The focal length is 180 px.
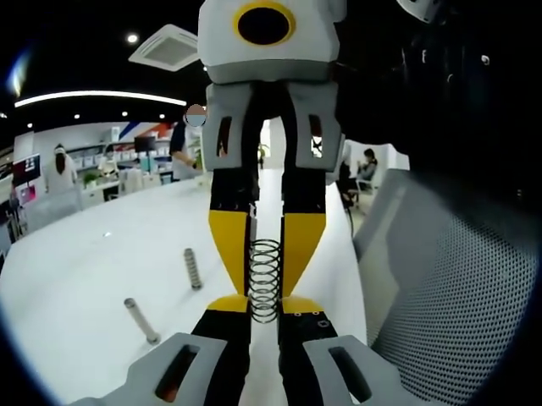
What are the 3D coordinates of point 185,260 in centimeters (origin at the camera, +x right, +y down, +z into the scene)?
(-10.1, 6.3, 19.6)

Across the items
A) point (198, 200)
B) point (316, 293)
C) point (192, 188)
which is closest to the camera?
point (316, 293)

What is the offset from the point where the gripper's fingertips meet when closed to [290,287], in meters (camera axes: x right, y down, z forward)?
(0.008, -0.018, -0.029)

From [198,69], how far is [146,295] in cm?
394.2

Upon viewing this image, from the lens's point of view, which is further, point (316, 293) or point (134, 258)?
point (134, 258)

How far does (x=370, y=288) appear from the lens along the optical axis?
227 millimetres

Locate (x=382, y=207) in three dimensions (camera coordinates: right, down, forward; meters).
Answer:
(0.214, -0.003, 0.290)

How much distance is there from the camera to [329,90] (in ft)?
0.292

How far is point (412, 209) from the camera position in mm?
200

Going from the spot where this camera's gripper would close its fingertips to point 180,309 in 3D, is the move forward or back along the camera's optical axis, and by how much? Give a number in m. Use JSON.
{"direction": "forward", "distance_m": 0.053}

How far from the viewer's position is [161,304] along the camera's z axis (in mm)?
170

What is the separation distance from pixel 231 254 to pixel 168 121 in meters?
5.877

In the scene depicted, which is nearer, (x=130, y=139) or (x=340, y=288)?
(x=340, y=288)

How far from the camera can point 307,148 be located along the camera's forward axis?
8.8 centimetres

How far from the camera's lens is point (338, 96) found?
0.089m

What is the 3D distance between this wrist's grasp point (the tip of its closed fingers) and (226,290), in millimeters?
122

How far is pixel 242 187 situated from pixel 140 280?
249 millimetres

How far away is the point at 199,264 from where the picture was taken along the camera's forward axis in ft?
0.877

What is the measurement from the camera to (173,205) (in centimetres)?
62.5

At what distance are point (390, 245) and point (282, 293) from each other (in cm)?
23.1

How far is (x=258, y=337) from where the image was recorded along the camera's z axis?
0.142 meters

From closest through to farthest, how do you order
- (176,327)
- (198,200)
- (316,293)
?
(176,327)
(316,293)
(198,200)

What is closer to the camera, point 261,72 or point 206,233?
point 261,72

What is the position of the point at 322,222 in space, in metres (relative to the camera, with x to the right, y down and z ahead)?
(0.026, 0.007, 0.084)

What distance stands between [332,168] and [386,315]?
206 millimetres

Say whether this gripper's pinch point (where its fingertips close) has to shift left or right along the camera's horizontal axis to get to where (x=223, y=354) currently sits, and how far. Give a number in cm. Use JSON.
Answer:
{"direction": "left", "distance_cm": 2.0}

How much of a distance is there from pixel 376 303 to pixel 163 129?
5822mm
